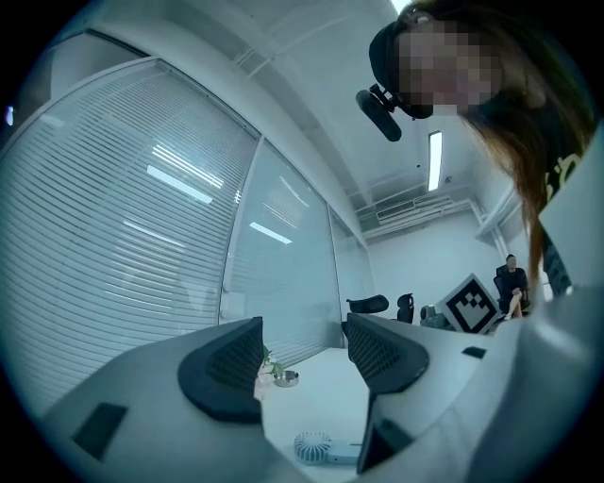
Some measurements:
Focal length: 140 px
The point at column 339, row 217 appears at a camera distance of 2.1 m.
From the camera's viewpoint, the farther of the point at column 199, row 257 and the point at column 421, row 295 is the point at column 421, row 295.
From the look of it, the point at column 428, row 295 is 2.4 m from the camera.
The vector from the point at column 421, row 295 to the point at column 372, row 250 has a length of 1.6 m.
Along the camera's viewing axis, the point at column 335, row 241 is 1.6 m out.
